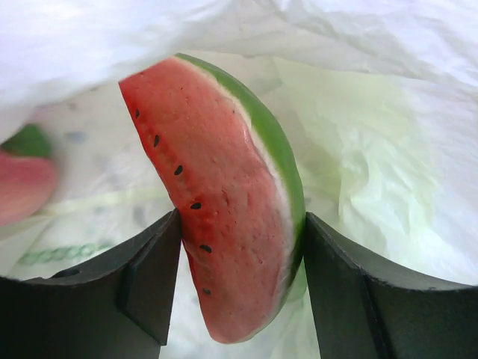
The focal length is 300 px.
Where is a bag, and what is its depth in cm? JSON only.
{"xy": [367, 84], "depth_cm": 19.8}
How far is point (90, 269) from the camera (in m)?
0.076
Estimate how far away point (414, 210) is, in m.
0.200
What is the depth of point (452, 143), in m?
0.197
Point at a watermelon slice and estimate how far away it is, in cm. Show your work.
Position in the image: (218, 149)
Edges: (182, 54), (276, 313)
Size in pixels = sqrt((276 - 182)^2 + (313 - 54)^2) = 276 px
Actual size: about 11.8 cm
Depth = focal length * actual size / size in pixels = 300 * 11.8 / 276 = 12.8 cm
